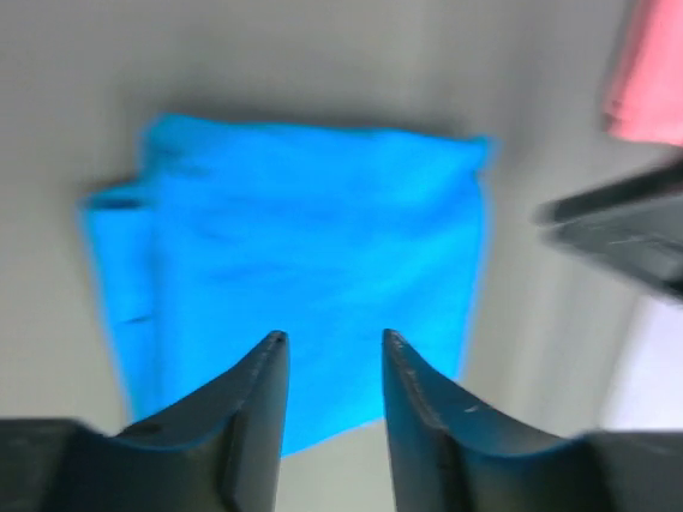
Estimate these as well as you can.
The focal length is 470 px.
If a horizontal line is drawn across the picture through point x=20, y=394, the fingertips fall above it.
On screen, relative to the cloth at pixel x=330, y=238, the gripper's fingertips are lower.
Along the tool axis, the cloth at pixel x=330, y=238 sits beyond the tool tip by 10.6 centimetres.
